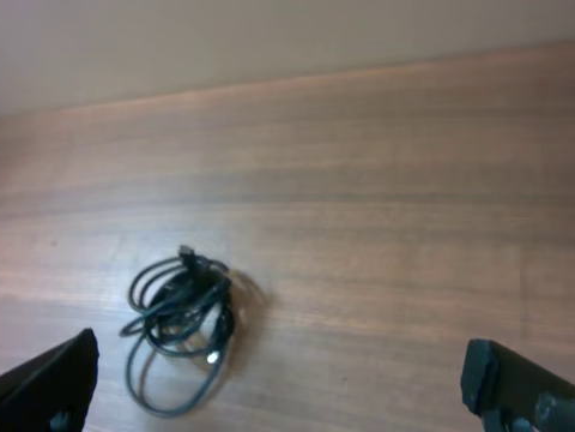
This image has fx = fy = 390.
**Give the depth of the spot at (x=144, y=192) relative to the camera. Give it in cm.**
56.6 cm

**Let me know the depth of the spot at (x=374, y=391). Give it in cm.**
34.7 cm

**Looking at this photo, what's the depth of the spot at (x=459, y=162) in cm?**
44.1 cm

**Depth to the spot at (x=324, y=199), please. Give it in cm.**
46.8 cm

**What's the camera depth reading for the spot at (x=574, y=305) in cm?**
33.6 cm

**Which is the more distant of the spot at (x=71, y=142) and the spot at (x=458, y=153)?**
The spot at (x=71, y=142)

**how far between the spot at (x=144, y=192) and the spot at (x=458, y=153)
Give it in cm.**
42.5 cm

